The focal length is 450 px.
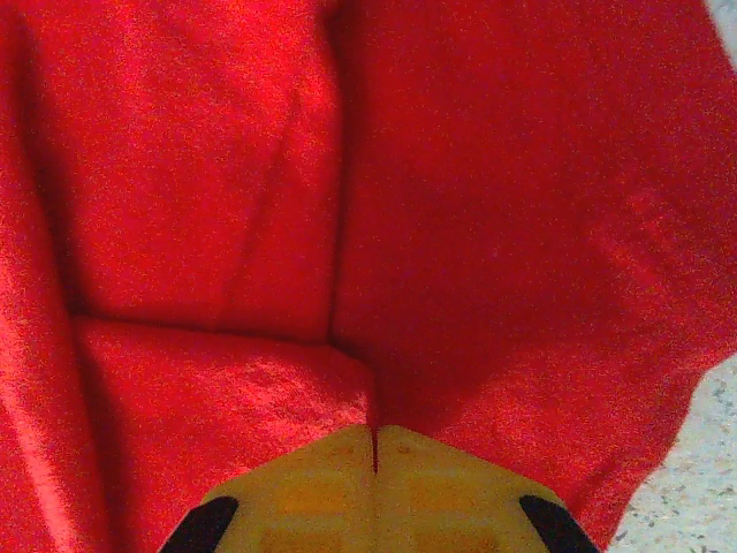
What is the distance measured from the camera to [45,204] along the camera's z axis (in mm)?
109

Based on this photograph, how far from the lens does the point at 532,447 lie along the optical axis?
0.110m

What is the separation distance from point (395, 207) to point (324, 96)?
0.029 m

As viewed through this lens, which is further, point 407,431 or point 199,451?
point 199,451

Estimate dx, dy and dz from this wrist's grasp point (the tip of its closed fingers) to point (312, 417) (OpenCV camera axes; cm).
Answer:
(-1.5, -0.2, 1.6)

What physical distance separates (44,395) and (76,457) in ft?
0.061

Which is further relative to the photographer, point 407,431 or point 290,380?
point 290,380

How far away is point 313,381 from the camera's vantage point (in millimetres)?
108

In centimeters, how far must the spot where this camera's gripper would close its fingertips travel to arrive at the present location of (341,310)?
3.3

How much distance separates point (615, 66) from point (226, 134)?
3.39 inches

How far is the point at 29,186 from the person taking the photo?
105 millimetres

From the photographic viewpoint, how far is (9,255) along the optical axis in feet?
0.339

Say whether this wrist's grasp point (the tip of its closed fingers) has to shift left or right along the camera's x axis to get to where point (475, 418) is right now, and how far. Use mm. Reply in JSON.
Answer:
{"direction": "right", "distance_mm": 24}

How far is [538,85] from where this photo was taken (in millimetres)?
95

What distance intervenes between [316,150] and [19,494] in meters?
0.123

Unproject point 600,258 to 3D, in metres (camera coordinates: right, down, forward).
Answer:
(0.052, -0.005, 0.102)

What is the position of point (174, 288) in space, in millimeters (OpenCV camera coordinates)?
(-49, 2, 112)

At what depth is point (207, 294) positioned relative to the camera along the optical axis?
0.111 metres

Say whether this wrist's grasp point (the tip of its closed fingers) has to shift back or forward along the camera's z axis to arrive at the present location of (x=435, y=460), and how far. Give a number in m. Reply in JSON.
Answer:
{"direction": "back", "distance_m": 0.019}

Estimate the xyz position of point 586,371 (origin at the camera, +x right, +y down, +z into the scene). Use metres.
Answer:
(0.051, 0.021, 0.106)

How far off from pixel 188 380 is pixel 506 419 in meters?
0.079

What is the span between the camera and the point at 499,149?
0.100 metres

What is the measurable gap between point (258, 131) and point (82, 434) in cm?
8.9

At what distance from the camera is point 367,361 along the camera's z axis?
111 mm
